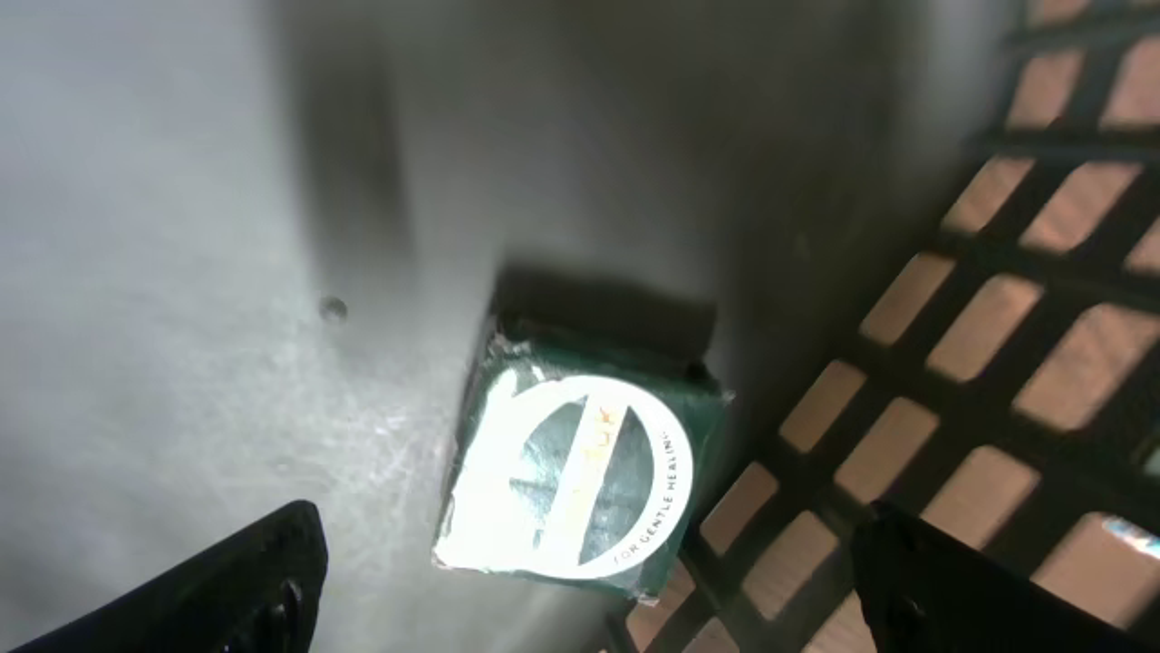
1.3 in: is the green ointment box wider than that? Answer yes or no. yes
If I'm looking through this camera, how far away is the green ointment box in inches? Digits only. 5.7
